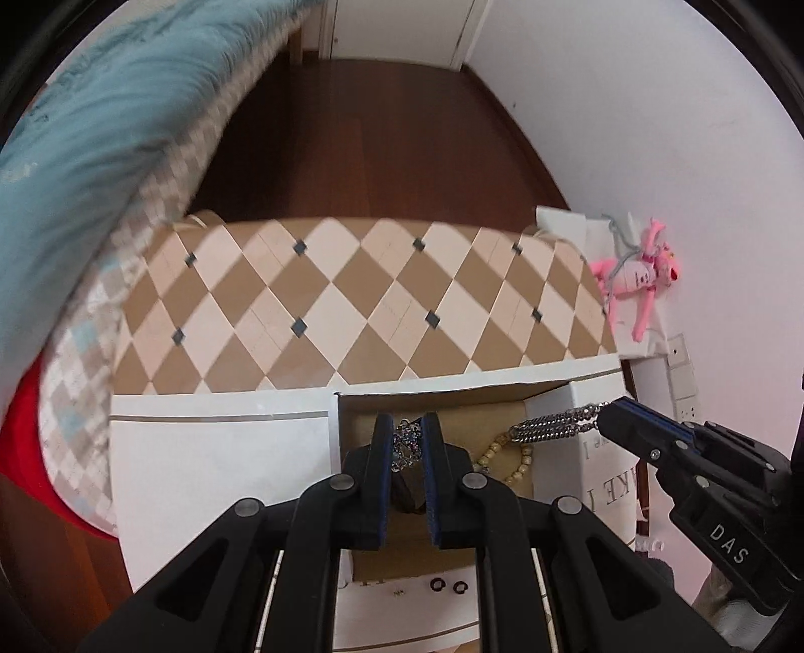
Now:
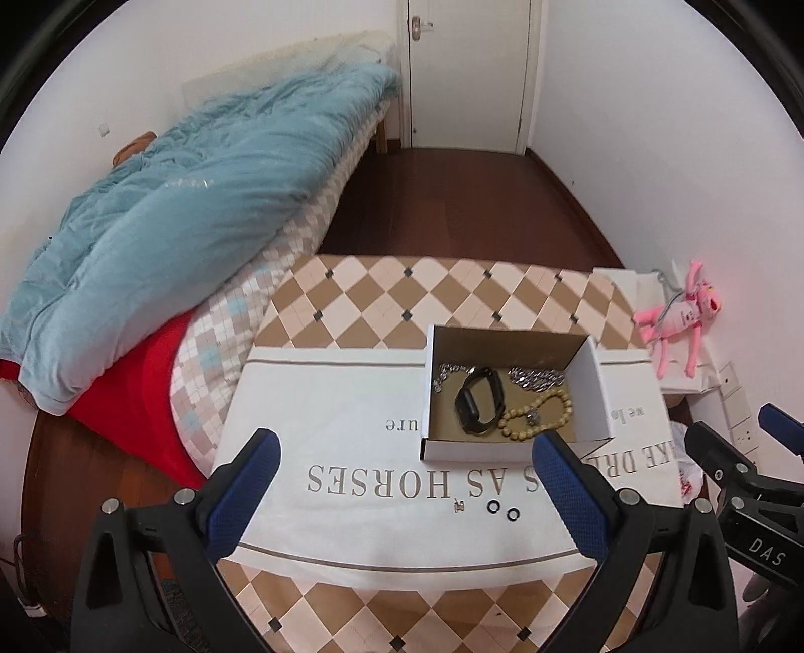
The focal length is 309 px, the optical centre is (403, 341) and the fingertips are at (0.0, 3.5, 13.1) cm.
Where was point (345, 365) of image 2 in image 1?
[222, 421]
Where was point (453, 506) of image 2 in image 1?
[390, 590]
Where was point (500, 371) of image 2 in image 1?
[440, 420]
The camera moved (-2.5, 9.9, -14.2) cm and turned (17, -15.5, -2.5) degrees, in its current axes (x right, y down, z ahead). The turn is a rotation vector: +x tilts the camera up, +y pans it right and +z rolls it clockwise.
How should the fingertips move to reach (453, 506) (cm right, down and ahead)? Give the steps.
Same point in image 1: (390, 590)
Lens distortion: too large to triangulate
Estimated depth ~ 26.7 cm
Right of the camera ~ 4.8 cm
Down from the camera ~ 16.0 cm
From the fingertips = (right, down, depth) - fingertips = (4.8, 16.0, 26.7) - (0.0, 3.5, 13.1) = (4.8, 12.5, 13.6) cm
Between the fingers? no
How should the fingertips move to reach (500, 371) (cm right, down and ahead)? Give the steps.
Same point in image 1: (440, 420)
Lens distortion: small
Without the rotation = (440, 420) rotated by (-17, 15.5, 2.5) degrees = (536, 545)
Disparity in y = 545 - 371 = 174 px
Pixels from centre = 545 - 341 = 204 px
Depth = (focal length * move down - pixels from centre * move ahead) / disparity = (309 * 9.9 - 204 * (-14.2)) / 174 = (3059.1 - (-2896.8)) / 174 = 5955.9 / 174 = 34.2 cm
Right of the camera ~ 11.1 cm
Down from the camera ~ 3.5 cm
From the fingertips = (right, down, depth) - fingertips = (11.1, 3.5, 34.2) - (0.0, 3.5, 13.1) = (11.1, 0.0, 21.1) cm
Between the fingers? no
